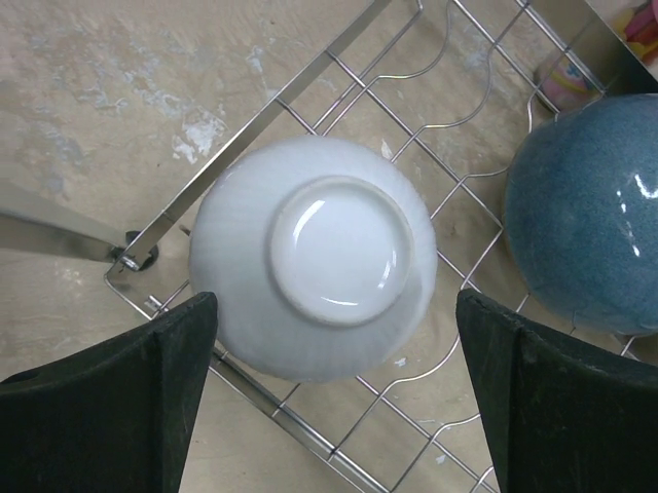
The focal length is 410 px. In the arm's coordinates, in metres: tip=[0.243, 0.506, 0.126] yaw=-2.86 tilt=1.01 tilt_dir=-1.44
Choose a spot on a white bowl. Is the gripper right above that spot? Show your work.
White bowl: at (314, 247)
Where the gripper would land: (332, 294)
Offset right in the image ≈ -0.013 m
Offset up in the image ≈ 0.014 m
Image right, in the arm's axes = (cos(yaw), sin(yaw)) = (cos(-2.86), sin(-2.86)) = (-0.961, -0.278)
Image up, in the arm's axes = (-sin(yaw), cos(yaw)) = (0.278, -0.961)
Move = offset right * image right + offset up * image up = -0.013 * (-0.961, -0.278) + 0.014 * (0.278, -0.961) = (0.016, -0.010) m
New position = tip + move = (0.243, 0.506) + (0.016, -0.010) = (0.259, 0.496) m
Distance to move = sqrt(0.016^2 + (-0.010)^2) = 0.019 m
Lined up (within 0.02 m)? 0.019 < 0.02, so yes
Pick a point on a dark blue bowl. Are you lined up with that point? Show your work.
Dark blue bowl: at (581, 194)
Where the gripper would land: (332, 294)
Offset right in the image ≈ 0.127 m
Offset up in the image ≈ 0.048 m
Image right, in the arm's axes = (cos(yaw), sin(yaw)) = (cos(-2.86), sin(-2.86)) = (-0.961, -0.278)
Image up, in the arm's axes = (-sin(yaw), cos(yaw)) = (0.278, -0.961)
Move = offset right * image right + offset up * image up = 0.127 * (-0.961, -0.278) + 0.048 * (0.278, -0.961) = (-0.109, -0.081) m
New position = tip + move = (0.243, 0.506) + (-0.109, -0.081) = (0.134, 0.425) m
Distance to move = sqrt((-0.109)^2 + (-0.081)^2) = 0.136 m
Lined up (within 0.02 m)? 0.136 >= 0.02, so no
